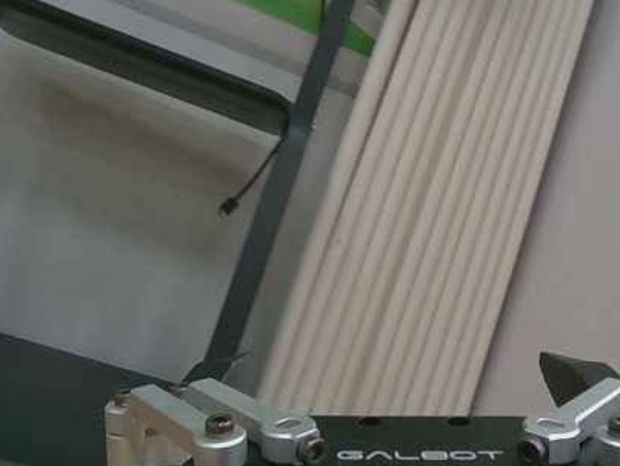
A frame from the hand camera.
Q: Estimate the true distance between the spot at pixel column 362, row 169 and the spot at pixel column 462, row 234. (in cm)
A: Just about 21.1 cm.
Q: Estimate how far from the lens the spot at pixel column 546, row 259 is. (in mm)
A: 1010 mm.
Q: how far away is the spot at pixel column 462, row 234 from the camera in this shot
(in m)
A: The camera is 1.046 m from the spot at pixel column 462, row 234.
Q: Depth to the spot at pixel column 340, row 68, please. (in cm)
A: 115.6 cm, roughly.
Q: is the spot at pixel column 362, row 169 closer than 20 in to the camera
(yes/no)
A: No.
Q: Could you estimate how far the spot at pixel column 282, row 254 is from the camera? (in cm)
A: 115.6 cm or so.
